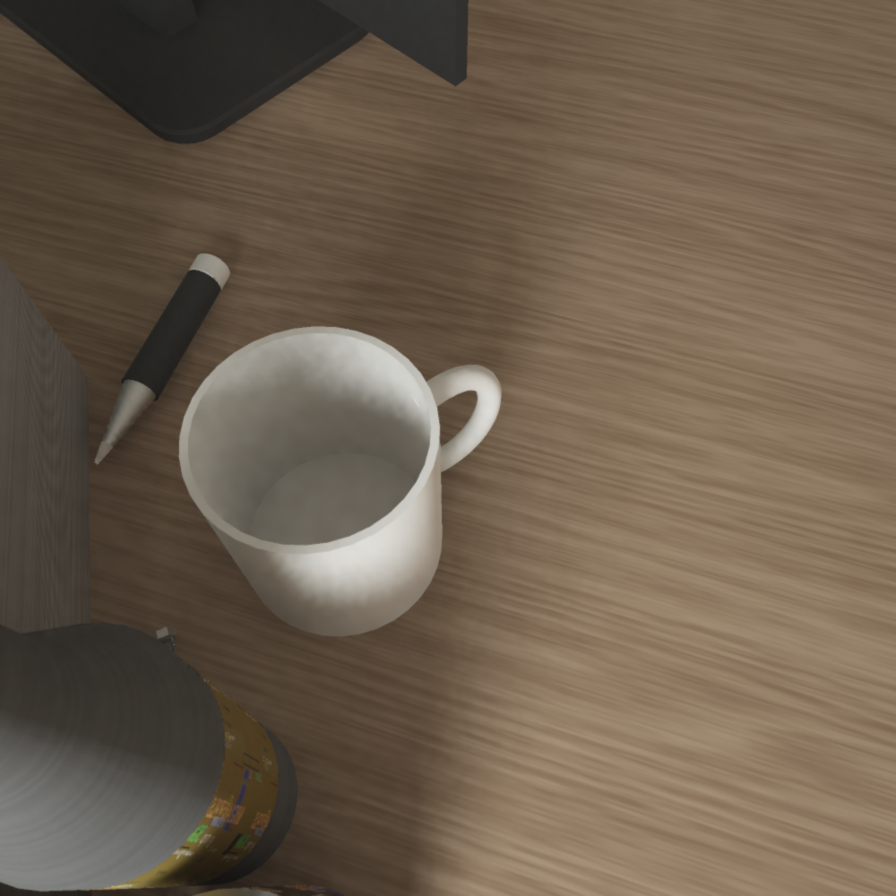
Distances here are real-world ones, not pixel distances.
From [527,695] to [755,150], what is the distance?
34.9 cm

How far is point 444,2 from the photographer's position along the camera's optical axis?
13.98 inches

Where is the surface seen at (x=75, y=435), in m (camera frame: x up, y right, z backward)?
(0.006, -0.171, -0.371)

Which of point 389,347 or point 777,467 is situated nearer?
point 389,347

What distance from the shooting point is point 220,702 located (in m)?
0.224

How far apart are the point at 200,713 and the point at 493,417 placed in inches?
7.16

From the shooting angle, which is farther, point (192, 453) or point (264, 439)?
point (264, 439)

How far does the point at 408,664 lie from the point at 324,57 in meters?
0.383

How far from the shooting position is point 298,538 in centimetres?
35.9

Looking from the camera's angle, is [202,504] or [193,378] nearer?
[202,504]

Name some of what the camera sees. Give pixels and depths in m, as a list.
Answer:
- marker (165, 346): 0.392 m

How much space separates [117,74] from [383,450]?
1.033 ft

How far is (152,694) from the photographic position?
0.181m

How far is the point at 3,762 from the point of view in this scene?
140mm

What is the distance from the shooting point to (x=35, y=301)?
427 millimetres

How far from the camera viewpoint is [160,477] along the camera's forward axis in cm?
37.8

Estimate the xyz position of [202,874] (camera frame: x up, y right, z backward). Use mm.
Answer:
(-130, -75, -245)

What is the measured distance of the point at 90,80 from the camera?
0.500 m
